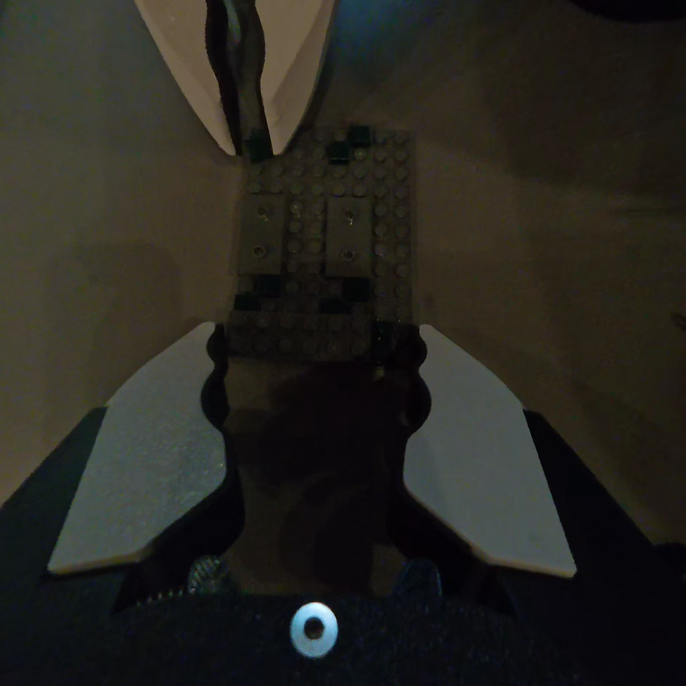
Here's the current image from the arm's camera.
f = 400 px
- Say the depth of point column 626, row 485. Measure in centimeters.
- Approximately 14 centimeters.
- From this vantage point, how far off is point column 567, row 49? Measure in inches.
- Depth: 7 inches.
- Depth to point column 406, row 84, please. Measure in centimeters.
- It's 18 centimeters away.
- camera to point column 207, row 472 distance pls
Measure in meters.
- 0.07 meters.
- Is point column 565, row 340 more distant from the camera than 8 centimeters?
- yes
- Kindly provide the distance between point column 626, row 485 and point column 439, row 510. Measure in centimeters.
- About 10 centimeters, straight-line.
